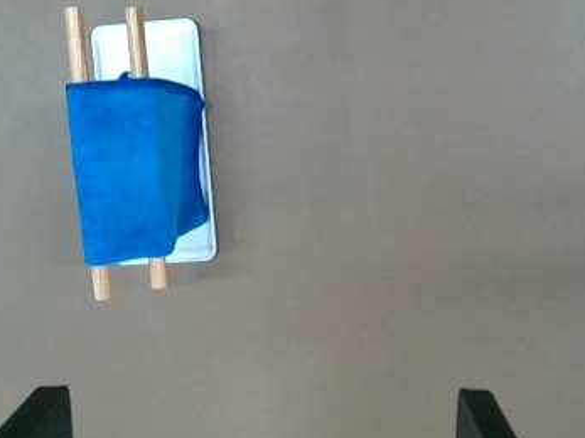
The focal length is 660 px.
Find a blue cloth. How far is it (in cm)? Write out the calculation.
Position in the image: (137, 128)
Endpoints: (132, 77), (151, 256)
Apparent size = sqrt((151 - 132)**2 + (256 - 77)**2) = 180 px
Physical size ~ 15.1 cm
Distance = focal length * physical size / apparent size = 660 * 15.1 / 180 = 55.4 cm
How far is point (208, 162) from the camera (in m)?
0.65
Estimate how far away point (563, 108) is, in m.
0.63
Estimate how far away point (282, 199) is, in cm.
65.6
